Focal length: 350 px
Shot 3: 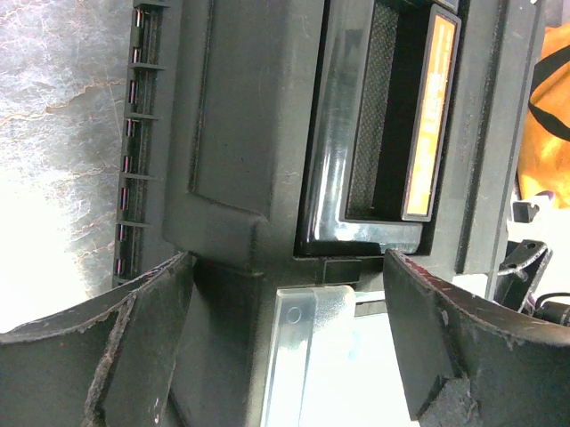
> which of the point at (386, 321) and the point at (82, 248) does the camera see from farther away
point at (82, 248)
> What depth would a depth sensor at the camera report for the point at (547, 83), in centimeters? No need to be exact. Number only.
51
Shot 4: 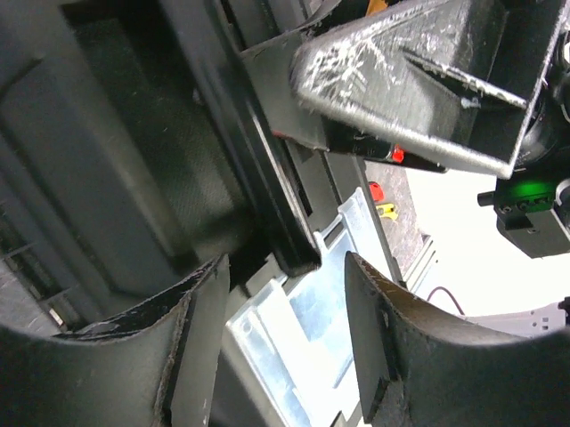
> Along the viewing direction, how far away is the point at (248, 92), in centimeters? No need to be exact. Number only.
12
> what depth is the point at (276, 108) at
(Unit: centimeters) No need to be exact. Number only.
16
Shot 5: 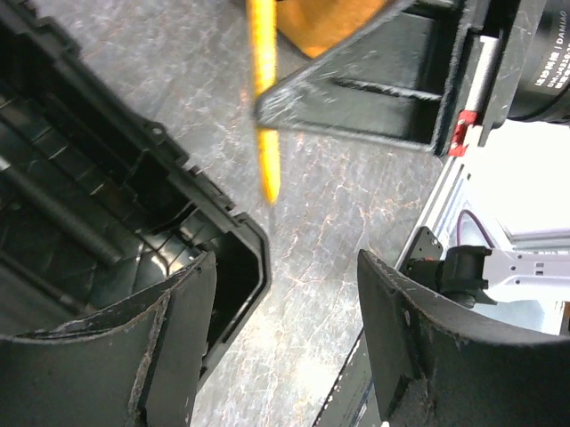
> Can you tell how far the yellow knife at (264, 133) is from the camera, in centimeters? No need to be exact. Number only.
16
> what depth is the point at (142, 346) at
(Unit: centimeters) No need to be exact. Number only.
7
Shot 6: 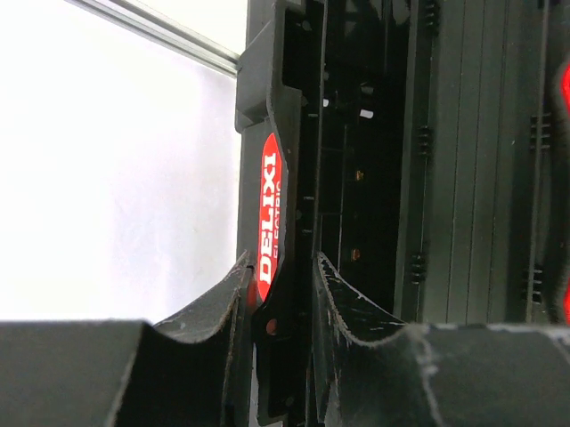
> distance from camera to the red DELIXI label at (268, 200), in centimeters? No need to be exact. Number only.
15
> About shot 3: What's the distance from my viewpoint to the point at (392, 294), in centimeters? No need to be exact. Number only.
13
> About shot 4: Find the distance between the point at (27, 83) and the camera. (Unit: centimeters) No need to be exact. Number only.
13
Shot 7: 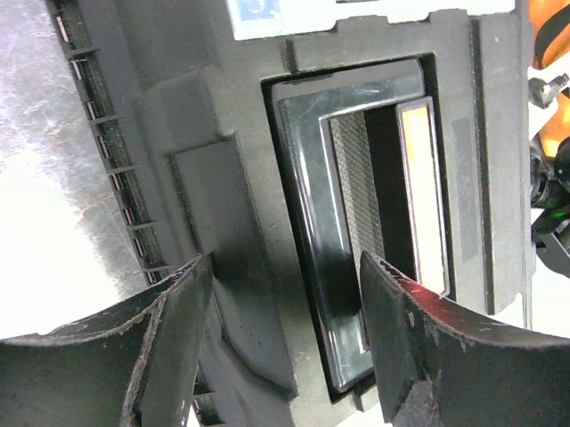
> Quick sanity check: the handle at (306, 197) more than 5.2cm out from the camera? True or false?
True.
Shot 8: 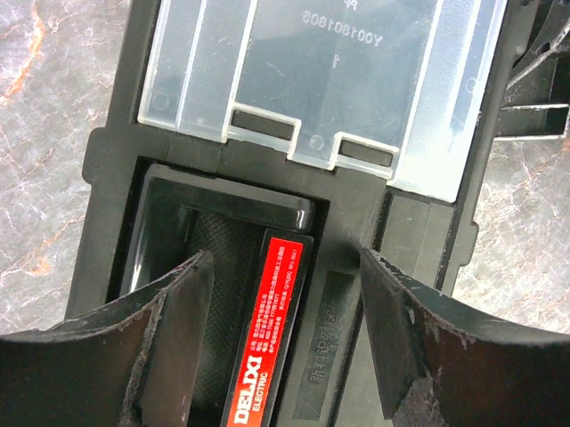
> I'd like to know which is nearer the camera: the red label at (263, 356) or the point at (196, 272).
point at (196, 272)
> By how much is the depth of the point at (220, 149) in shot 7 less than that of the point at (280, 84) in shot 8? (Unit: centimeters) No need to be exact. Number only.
2
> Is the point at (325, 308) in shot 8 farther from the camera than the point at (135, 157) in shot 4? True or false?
True.
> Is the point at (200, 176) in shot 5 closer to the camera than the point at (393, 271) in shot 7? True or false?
False.
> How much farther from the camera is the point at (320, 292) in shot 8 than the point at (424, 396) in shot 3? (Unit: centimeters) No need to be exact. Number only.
5
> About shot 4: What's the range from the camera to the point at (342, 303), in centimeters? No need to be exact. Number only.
23
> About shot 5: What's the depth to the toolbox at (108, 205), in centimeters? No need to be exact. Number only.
36
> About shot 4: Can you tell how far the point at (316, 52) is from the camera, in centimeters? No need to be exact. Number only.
8
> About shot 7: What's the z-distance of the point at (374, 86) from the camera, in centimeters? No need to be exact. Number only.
13
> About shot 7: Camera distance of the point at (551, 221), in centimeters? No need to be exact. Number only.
35
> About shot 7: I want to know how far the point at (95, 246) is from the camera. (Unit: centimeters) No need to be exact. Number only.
28
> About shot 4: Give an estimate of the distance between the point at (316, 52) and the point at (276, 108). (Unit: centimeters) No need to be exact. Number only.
8
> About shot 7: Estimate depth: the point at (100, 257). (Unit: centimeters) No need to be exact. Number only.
28
